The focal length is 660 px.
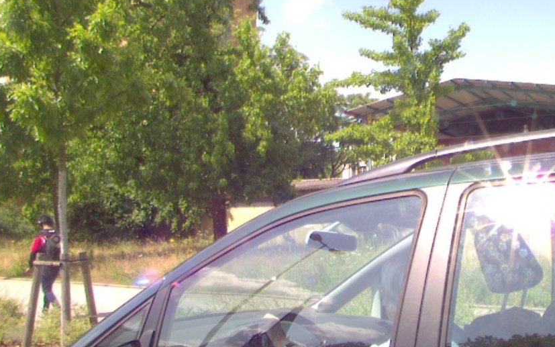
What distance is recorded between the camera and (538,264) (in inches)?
61.6

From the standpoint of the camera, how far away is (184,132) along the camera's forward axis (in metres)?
19.7

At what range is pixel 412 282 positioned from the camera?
1.92 m

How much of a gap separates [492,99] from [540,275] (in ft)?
162

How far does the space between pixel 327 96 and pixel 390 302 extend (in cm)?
1482

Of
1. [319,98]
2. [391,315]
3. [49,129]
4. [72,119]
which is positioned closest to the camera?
[391,315]

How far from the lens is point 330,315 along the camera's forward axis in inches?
134

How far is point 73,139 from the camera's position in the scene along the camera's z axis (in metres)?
7.90

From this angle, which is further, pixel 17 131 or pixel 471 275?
pixel 17 131

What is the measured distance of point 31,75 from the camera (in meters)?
8.14

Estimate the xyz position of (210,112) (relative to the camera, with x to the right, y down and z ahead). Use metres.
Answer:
(-1.91, -1.69, 19.93)

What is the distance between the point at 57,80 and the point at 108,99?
63 centimetres

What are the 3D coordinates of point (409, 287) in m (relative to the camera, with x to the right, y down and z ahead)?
(0.40, 0.33, 1.93)

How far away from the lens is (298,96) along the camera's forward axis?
57.2ft

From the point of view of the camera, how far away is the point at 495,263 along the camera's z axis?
1.66 m

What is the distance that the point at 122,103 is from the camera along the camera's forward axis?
8.88 meters

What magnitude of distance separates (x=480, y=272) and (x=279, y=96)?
17.0 metres

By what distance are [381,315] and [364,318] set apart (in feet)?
0.39

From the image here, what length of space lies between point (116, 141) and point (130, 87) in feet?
41.8

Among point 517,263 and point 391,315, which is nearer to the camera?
point 517,263

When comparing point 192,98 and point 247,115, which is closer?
point 192,98

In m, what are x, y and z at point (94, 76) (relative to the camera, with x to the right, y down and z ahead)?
(-1.96, -1.00, 7.56)

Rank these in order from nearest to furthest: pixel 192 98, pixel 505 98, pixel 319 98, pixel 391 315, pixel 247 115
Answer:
pixel 391 315, pixel 192 98, pixel 319 98, pixel 247 115, pixel 505 98
